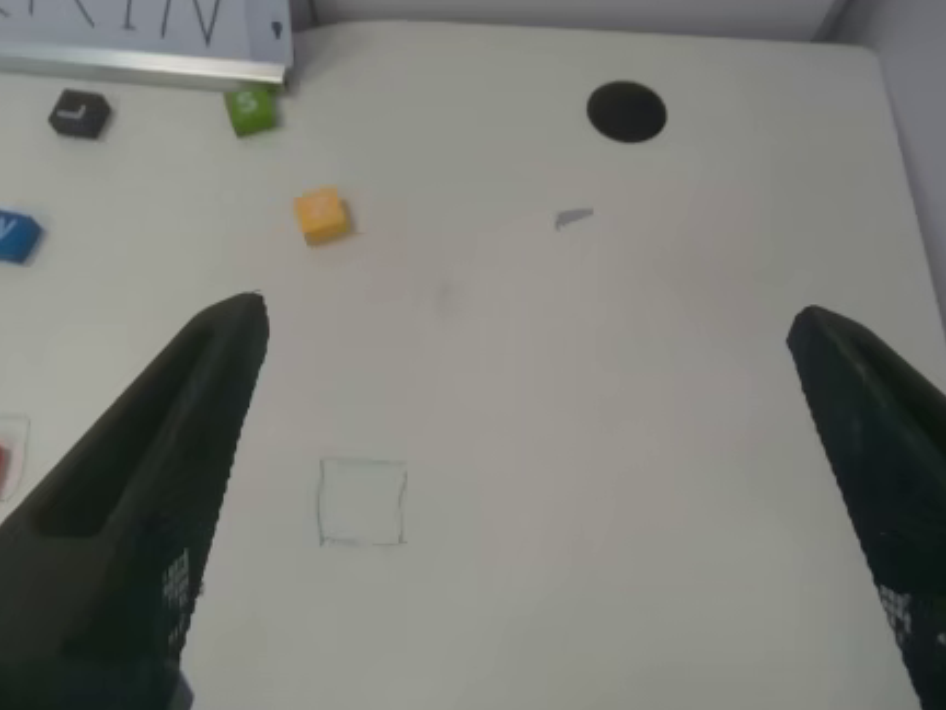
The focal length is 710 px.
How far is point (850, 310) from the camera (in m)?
0.460
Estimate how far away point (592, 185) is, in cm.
49.6
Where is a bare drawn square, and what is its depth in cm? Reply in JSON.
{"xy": [362, 502], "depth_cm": 40.4}
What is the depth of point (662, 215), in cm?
48.7
